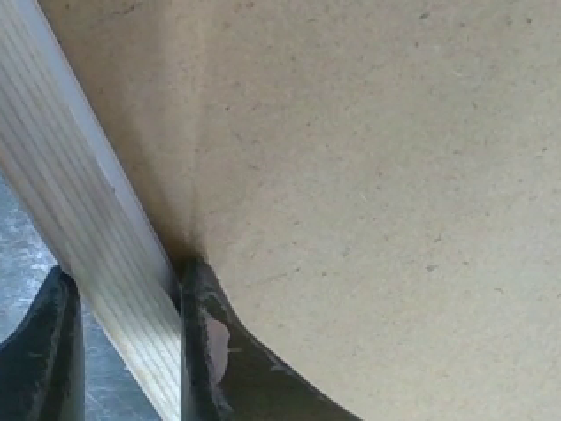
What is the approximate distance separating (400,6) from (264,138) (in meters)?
0.03

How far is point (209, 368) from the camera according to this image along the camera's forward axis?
93mm

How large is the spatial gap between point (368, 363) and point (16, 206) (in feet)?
0.31

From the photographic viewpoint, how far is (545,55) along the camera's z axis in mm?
132

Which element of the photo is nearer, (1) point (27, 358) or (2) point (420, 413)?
(1) point (27, 358)

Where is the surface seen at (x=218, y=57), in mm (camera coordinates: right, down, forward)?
(-10, -25, 123)

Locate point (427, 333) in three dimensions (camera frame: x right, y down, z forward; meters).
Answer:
(0.032, 0.028, 0.184)

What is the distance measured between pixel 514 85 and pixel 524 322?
0.07 meters

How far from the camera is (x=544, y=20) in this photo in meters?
0.13

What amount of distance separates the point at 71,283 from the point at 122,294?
0.079 ft

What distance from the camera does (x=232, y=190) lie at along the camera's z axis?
145mm

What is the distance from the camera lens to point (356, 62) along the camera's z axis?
0.419 feet

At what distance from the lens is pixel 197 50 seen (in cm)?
12.2

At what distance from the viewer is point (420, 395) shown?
0.20m

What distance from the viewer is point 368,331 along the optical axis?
0.596ft

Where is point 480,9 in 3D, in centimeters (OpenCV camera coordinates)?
(3.0, -3.1, 12.4)

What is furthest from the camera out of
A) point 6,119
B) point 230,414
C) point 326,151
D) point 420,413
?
point 420,413

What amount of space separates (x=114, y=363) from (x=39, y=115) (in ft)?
0.27

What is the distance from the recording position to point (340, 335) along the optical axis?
7.17 inches

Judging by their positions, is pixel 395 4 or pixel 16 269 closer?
pixel 395 4

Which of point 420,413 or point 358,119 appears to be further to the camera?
point 420,413

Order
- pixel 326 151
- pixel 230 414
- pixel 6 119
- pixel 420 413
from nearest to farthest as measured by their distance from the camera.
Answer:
pixel 230 414 < pixel 6 119 < pixel 326 151 < pixel 420 413
